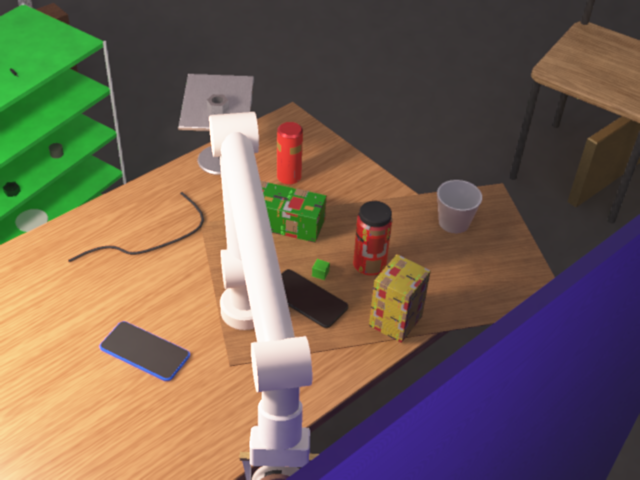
farther target (the can seen at (289, 152), the box seen at (399, 298)): The can.
lens-to-jar seen at (372, 238) distance: 6 feet.
estimated depth of point (370, 267): 6 feet.
lens-to-point (452, 127) distance: 12 feet.
